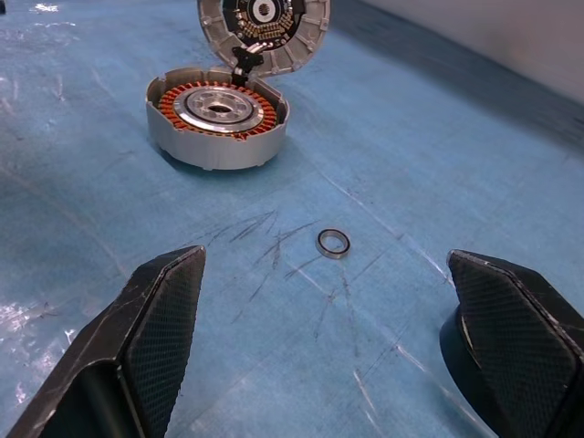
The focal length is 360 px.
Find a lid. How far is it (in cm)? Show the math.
Location: (280, 31)
Edge pixels: (207, 38), (322, 38)
Size in pixels = 322 - 207 = 115 px
Physical size: about 8.3 cm
Depth = focal length * physical size / size in pixels = 360 * 8.3 / 115 = 26.0 cm
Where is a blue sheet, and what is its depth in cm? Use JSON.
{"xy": [422, 150], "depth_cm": 29.7}
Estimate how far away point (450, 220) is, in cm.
24.0
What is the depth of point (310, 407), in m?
0.142
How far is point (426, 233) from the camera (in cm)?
22.7
